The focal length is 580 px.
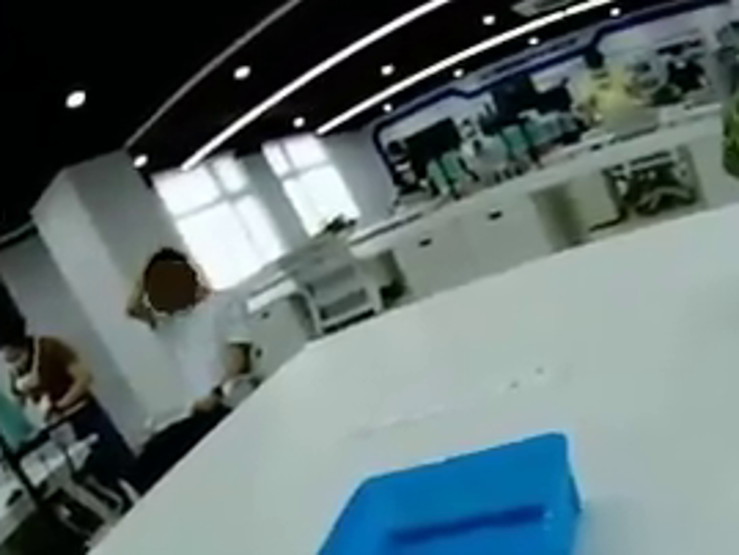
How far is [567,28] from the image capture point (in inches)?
206.59

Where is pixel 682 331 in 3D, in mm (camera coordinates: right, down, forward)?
(322, 38, 541)

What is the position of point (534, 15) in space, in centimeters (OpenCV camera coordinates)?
(148.4, -265.3, 509.4)

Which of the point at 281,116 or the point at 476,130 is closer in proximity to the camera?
the point at 476,130

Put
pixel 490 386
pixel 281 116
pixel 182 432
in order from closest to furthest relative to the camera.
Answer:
1. pixel 490 386
2. pixel 182 432
3. pixel 281 116

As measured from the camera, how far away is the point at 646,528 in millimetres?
303

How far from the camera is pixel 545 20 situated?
5.082 metres

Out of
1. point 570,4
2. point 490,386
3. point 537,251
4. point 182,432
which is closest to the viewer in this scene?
point 490,386

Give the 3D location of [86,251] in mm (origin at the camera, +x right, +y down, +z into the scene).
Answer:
(-1982, -300, 3806)

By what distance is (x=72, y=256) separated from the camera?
388.2 centimetres

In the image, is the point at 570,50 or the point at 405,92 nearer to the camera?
the point at 570,50

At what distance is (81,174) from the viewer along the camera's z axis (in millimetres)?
3786

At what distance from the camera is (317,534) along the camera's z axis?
49.6cm

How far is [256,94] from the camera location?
5088 mm

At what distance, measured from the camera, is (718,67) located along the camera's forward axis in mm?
2562

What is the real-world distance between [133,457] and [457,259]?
180.6cm

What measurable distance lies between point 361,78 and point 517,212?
12.067ft

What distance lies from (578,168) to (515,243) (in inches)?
21.31

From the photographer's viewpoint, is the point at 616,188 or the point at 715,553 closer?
the point at 715,553

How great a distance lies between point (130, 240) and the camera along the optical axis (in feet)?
12.907

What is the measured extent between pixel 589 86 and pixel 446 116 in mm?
1428

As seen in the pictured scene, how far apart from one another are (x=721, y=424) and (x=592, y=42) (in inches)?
221.69

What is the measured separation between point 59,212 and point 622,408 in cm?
420.7
